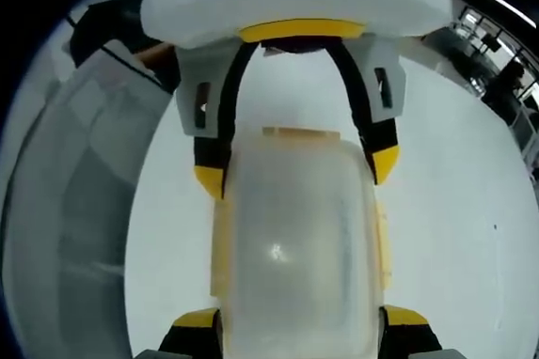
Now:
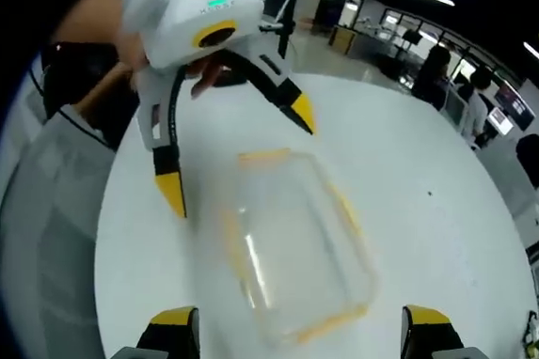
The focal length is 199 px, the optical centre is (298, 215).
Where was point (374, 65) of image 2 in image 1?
[448, 58]
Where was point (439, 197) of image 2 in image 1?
[499, 231]
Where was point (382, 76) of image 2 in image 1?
[454, 72]
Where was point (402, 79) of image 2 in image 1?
[473, 81]
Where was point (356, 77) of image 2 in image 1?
[429, 66]
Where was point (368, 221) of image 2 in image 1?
[442, 242]
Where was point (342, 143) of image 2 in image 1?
[432, 145]
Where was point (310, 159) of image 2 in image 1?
[402, 155]
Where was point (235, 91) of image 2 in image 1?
[322, 53]
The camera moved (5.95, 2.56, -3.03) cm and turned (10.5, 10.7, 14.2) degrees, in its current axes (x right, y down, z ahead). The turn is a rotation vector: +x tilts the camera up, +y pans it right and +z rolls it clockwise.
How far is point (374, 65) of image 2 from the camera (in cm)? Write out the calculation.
Same point in image 1: (448, 58)
Lens distortion: too large to triangulate
Depth ≈ 348.4 cm
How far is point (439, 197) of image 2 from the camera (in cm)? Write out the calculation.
Same point in image 1: (499, 231)
Lens distortion: too large to triangulate
Depth ≈ 35.0 cm
